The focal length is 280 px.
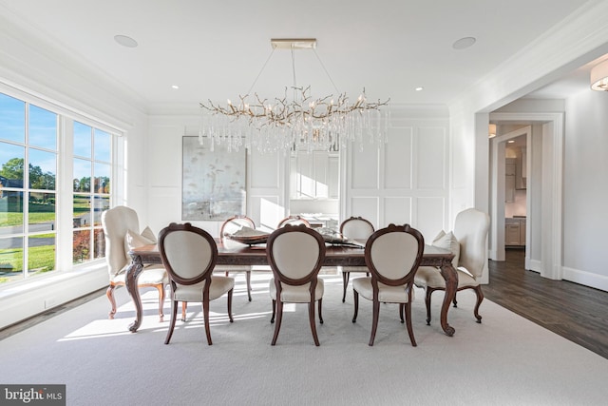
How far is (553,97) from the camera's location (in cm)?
429

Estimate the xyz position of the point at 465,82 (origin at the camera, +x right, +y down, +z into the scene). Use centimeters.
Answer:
(226, -168, 388)

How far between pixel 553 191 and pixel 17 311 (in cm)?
696

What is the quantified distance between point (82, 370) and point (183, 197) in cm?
337

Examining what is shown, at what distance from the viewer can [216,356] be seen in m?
2.08

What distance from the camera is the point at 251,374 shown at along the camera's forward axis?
6.09 ft

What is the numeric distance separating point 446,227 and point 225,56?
14.4ft

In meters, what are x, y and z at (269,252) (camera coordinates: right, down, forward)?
(-0.27, 0.39, 2.19)

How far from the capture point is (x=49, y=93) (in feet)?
9.66

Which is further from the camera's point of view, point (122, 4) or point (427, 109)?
point (427, 109)

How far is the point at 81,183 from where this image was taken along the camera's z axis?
12.0 ft

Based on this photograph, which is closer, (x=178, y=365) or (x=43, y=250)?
(x=178, y=365)

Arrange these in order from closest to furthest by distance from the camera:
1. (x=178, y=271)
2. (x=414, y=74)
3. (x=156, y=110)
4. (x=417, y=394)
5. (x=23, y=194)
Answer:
(x=417, y=394)
(x=178, y=271)
(x=23, y=194)
(x=414, y=74)
(x=156, y=110)

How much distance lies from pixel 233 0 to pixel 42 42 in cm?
213

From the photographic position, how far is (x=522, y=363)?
6.55 ft

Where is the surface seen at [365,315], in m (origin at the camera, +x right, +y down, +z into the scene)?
(0.63, 1.16, 2.87)

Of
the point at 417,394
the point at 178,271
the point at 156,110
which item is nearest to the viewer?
the point at 417,394

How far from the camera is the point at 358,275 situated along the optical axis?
4.48 meters

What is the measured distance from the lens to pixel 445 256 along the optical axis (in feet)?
7.82

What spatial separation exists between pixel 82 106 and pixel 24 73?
0.74 metres

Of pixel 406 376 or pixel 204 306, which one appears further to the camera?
pixel 204 306

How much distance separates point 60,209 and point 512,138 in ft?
24.4

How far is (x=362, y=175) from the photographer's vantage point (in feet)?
16.4
